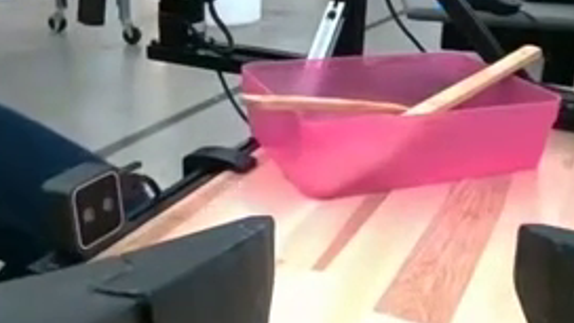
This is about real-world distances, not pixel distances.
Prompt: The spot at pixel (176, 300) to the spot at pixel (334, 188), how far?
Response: about 0.480 m

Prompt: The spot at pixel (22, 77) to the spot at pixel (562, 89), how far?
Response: about 3.320 m

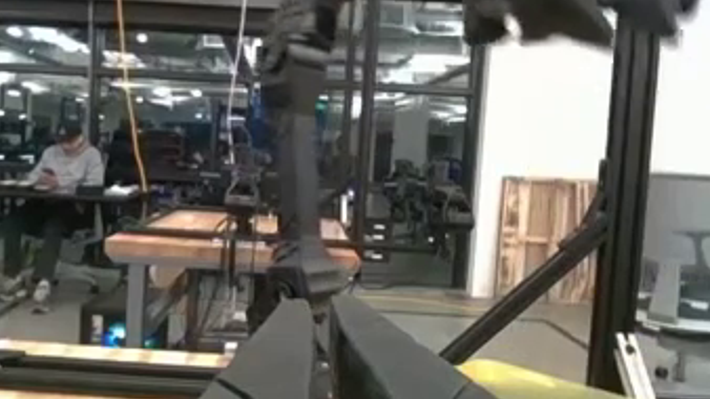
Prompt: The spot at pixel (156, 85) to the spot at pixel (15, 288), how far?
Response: about 1.701 m

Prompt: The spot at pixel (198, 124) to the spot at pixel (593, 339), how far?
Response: about 4.245 m

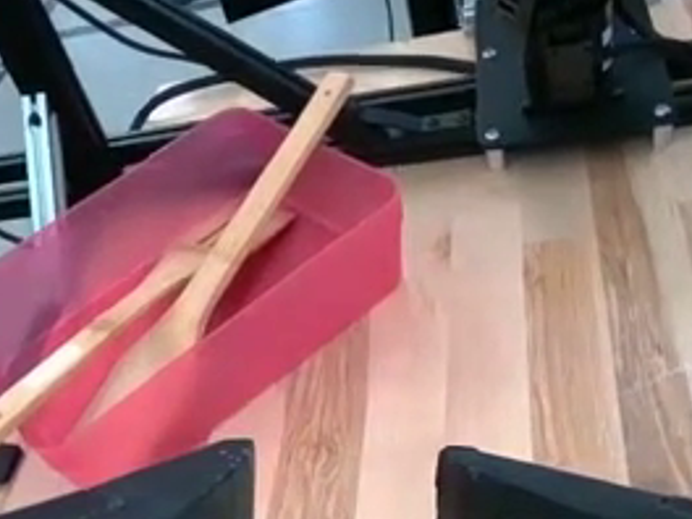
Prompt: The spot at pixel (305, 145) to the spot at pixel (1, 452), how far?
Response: about 0.269 m

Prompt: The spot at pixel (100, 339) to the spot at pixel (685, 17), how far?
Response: about 0.495 m

